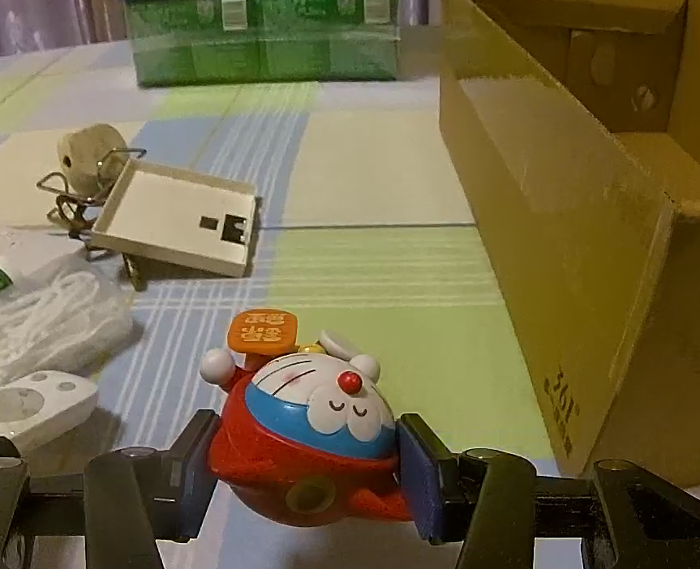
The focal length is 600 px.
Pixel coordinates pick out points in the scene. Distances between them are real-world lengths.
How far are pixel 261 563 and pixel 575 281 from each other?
14.7 cm

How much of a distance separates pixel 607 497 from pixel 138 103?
1.817ft

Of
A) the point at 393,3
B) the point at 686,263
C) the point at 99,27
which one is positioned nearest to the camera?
the point at 686,263

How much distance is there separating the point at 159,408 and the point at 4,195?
0.893ft

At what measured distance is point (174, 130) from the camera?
0.485 metres

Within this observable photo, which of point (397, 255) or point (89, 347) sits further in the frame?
point (397, 255)

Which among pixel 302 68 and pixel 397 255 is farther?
pixel 302 68

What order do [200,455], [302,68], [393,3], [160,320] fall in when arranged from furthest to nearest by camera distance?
[302,68] → [393,3] → [160,320] → [200,455]

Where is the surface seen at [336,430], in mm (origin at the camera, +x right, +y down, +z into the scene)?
(-3, 30, 121)

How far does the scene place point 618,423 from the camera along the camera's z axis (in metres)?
0.177

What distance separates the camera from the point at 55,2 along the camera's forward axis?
4.563 feet

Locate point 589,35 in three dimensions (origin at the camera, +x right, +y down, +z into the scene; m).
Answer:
(0.183, -0.187, 0.408)

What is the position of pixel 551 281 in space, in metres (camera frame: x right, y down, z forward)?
(0.078, -0.001, 0.226)

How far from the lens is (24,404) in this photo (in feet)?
0.670

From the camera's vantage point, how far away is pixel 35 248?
1.065ft

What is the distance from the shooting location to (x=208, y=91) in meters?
0.549

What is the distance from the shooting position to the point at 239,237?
353mm

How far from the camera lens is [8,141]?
1.619 ft

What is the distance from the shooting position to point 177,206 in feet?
1.179

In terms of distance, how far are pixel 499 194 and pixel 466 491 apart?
8.61 inches

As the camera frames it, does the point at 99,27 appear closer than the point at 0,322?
No

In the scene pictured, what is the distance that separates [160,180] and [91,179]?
0.195 feet

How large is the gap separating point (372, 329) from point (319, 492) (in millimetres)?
176
